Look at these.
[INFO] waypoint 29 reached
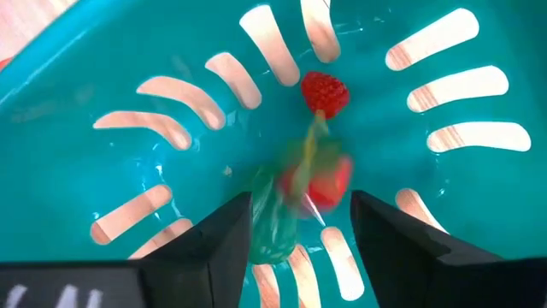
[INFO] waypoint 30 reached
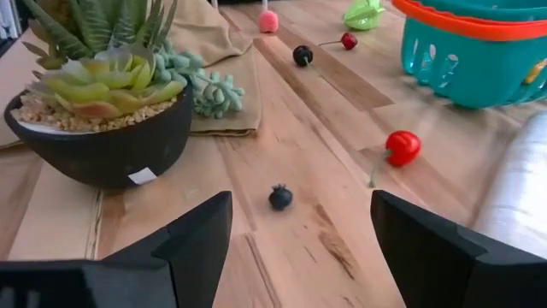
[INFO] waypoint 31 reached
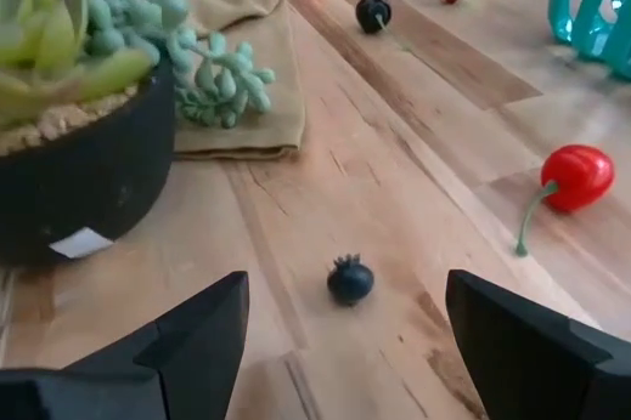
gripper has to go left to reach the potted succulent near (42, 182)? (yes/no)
yes
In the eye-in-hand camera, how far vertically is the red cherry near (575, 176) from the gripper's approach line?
18 mm up
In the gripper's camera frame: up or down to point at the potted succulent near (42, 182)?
up
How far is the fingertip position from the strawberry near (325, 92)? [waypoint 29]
71 mm
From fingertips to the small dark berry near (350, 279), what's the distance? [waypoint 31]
17 mm
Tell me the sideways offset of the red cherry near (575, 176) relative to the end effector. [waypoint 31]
88 mm right
